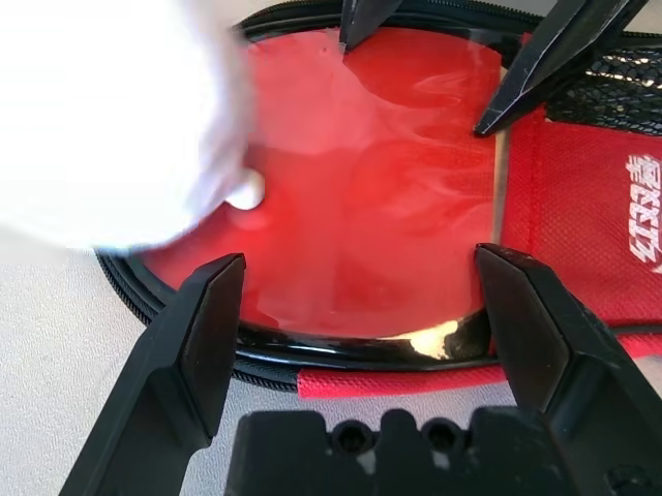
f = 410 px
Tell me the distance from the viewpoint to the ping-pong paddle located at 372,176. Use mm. Around 151 millimetres.
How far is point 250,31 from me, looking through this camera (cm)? Around 19.8 centimetres.
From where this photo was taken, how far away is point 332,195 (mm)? Around 149 millimetres.
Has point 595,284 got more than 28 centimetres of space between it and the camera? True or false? False.
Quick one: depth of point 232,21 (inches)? Around 8.5 inches.
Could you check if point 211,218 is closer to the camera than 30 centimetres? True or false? True.
